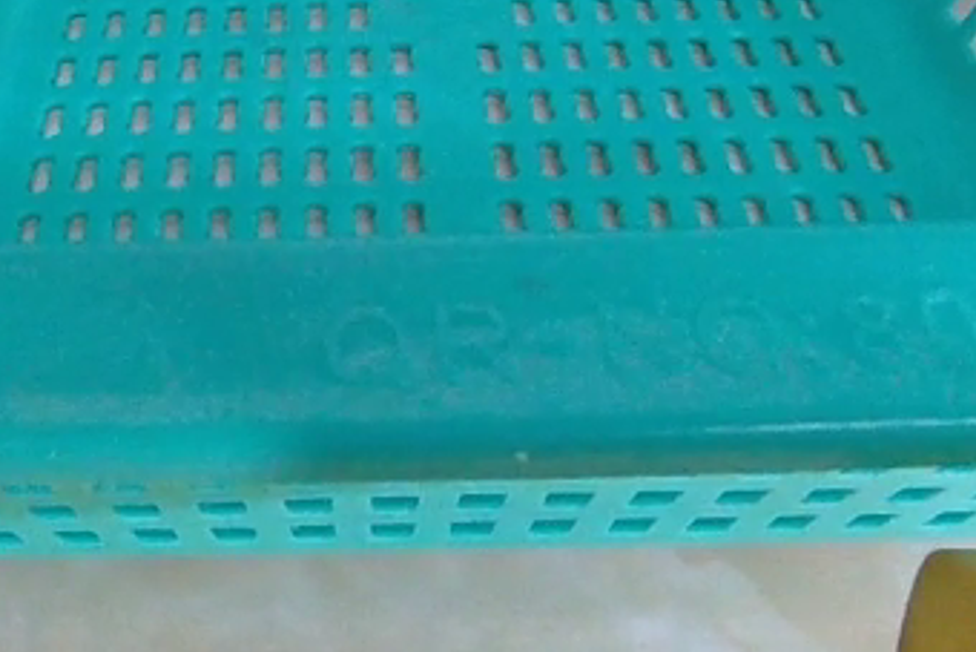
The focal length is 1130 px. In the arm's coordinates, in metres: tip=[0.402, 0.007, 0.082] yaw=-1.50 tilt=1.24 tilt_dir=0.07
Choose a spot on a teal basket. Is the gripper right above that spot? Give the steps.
Teal basket: pixel (150, 21)
Going straight down, the gripper lands at: (340, 602)
Gap right in the picture ≈ -0.043 m
Gap up in the picture ≈ 0.161 m
Picture right, in the arm's axes = (cos(yaw), sin(yaw)) = (cos(-1.50), sin(-1.50)) = (0.071, -0.997)
Picture up, in the arm's axes = (-sin(yaw), cos(yaw)) = (0.997, 0.071)
Move = gap right · picture right + gap up · picture up = -0.043 · (0.071, -0.997) + 0.161 · (0.997, 0.071) = (0.157, 0.054) m
Target = tip + move = (0.402, 0.007) + (0.157, 0.054) = (0.559, 0.061) m
Distance to move = √(0.157² + 0.054²) = 0.166 m
Lined up (within 0.02 m)? 0.166 ≥ 0.02, so no
